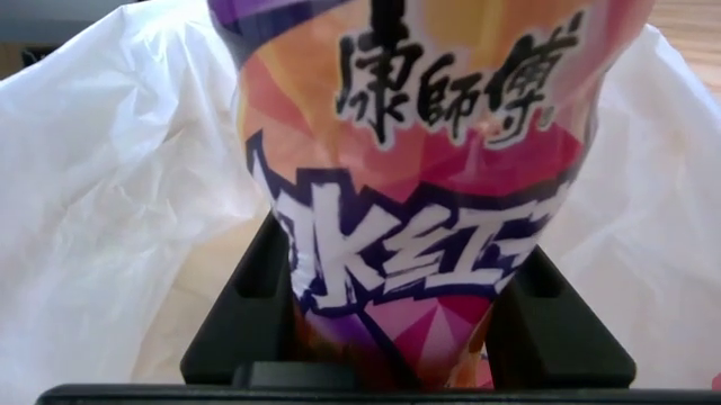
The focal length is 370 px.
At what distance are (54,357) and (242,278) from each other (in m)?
0.08

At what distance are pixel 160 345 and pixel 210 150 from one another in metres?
0.08

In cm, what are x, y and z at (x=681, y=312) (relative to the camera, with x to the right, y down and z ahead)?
(11.2, 3.8, 12.7)

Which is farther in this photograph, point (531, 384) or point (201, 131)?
point (201, 131)

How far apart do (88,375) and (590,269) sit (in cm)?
18.5

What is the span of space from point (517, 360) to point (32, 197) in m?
0.14

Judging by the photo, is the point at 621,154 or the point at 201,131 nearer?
the point at 621,154

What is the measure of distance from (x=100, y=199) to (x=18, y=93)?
4.0 centimetres

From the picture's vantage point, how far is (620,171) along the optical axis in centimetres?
12.4

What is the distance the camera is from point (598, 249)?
13.8cm

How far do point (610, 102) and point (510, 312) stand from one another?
0.08 metres

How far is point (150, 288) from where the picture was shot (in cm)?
15.0

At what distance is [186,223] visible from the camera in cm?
16.5

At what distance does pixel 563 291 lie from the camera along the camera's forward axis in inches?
3.18

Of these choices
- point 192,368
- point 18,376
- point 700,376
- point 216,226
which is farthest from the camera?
point 216,226

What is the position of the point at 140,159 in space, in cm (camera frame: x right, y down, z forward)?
(-8.0, -1.6, 13.5)

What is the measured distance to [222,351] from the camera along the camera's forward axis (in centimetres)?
6.8

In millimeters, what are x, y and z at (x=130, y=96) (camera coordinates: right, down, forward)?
(-76, -36, 122)

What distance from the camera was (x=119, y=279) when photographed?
0.452ft

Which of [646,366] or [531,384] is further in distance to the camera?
[646,366]

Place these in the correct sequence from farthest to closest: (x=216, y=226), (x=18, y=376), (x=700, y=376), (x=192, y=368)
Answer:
(x=216, y=226) > (x=700, y=376) > (x=18, y=376) > (x=192, y=368)

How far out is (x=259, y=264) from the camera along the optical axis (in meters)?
0.09

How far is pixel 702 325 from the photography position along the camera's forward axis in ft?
0.40
